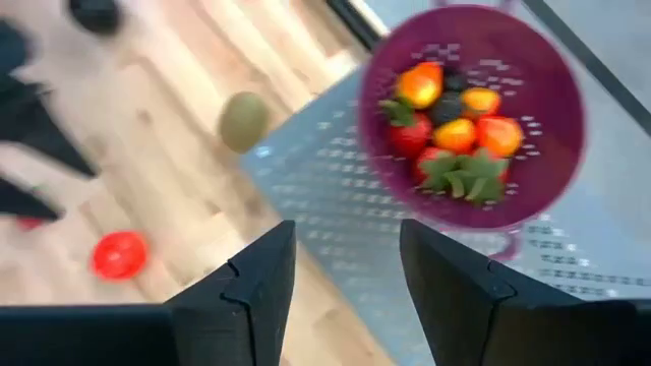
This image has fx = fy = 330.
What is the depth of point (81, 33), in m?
0.42
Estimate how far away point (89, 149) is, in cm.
40.1
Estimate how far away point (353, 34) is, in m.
0.44
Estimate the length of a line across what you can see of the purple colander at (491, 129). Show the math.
Real size ~ 14.8 cm
Endpoints: (381, 44), (565, 187)
Size in pixels = sqrt((565 - 381)**2 + (187 - 44)**2) = 233 px
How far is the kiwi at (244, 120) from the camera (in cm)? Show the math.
Real size ~ 6.9 cm
Endpoints: (232, 150), (255, 95)
Size in pixels = sqrt((255 - 232)**2 + (150 - 95)**2) = 60 px
Depth = focal length * real size / size in pixels = 330 * 6.9 / 60 = 38.0 cm
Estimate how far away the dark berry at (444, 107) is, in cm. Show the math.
Real size ~ 2.5 cm
Endpoints: (429, 114), (461, 101)
Size in pixels = sqrt((461 - 429)**2 + (114 - 101)**2) = 35 px
Depth = focal length * real size / size in pixels = 330 * 2.5 / 35 = 23.6 cm
